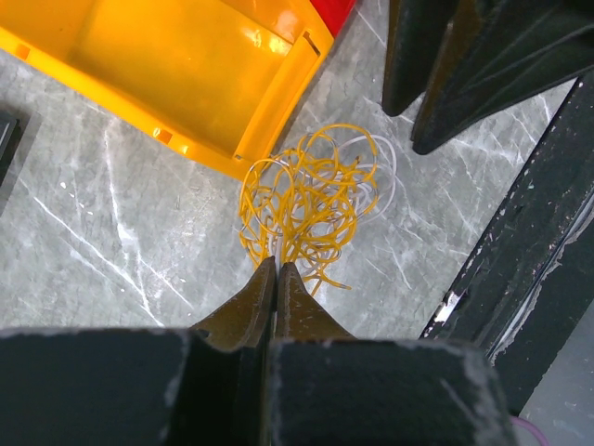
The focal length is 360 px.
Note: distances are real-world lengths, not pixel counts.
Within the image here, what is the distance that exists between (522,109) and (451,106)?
0.201 m

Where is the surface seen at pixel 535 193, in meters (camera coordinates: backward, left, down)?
(-0.308, -0.206, -0.027)

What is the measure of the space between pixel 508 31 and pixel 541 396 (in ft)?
1.124

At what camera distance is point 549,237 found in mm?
314

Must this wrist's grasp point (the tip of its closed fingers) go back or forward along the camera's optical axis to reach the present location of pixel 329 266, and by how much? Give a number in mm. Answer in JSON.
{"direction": "forward", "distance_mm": 157}

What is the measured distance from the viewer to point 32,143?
279mm

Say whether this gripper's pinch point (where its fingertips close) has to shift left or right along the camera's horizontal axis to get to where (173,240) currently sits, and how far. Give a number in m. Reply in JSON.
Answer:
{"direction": "left", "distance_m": 0.094}

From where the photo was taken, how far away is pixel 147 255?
29.6cm

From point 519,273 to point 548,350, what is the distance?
3.06 inches

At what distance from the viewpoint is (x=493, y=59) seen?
131 mm

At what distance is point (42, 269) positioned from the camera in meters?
0.292

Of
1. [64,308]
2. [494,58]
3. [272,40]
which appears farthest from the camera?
[64,308]

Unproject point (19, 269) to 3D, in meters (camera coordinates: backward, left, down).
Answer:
(-0.291, 0.223, 0.036)

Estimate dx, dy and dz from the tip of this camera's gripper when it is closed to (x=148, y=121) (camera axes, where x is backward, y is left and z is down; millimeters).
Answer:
(-59, 79, -77)

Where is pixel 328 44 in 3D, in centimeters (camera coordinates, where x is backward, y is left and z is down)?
(-25.1, -2.2, -12.6)

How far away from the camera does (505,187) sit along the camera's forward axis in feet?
1.007

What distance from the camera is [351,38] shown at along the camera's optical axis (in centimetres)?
28.4

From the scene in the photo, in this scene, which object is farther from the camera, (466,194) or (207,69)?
(466,194)

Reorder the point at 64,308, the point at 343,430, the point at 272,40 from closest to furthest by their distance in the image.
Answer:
the point at 343,430, the point at 272,40, the point at 64,308

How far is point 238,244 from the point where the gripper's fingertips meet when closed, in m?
0.156

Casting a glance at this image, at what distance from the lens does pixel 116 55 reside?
27.2 cm

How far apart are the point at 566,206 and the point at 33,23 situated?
422 mm

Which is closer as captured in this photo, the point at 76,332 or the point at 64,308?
the point at 76,332

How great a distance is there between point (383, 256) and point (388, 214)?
36 millimetres

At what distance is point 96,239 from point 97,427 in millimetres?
300

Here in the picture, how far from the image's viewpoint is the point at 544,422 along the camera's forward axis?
0.334 meters

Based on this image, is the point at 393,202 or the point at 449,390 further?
the point at 393,202
